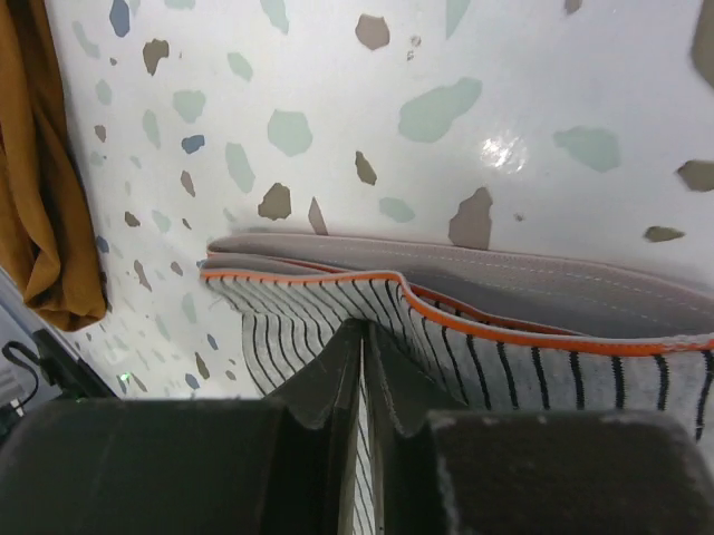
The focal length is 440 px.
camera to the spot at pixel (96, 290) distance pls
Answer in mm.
284mm, roughly.
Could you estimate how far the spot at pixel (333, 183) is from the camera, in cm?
Maybe 13.7cm.
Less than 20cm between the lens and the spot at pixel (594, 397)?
yes
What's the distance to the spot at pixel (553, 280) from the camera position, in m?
That's 0.106m.
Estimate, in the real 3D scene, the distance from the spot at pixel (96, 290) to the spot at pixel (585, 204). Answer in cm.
They're about 29.4cm apart.
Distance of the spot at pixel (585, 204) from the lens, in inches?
The camera is 3.8in from the spot at pixel (585, 204).
